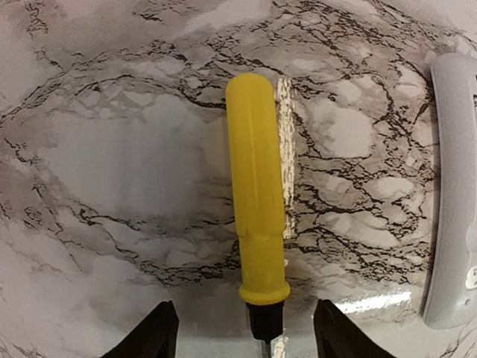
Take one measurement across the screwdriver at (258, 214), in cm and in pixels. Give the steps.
True span ≈ 1.7 cm
Edge pixels: (234, 216), (284, 213)
Apparent span = √((284 - 234)² + (216 - 213)²) = 50 px
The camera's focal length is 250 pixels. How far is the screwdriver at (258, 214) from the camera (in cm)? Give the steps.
Depth = focal length · true span / apparent span = 250 · 1.7 / 50 = 8.5 cm
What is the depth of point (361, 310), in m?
0.100
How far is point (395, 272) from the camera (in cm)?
10.0
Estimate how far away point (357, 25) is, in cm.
9.3
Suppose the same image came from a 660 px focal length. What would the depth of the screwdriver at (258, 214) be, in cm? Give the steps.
Depth = focal length · true span / apparent span = 660 · 1.7 / 50 = 22.4 cm
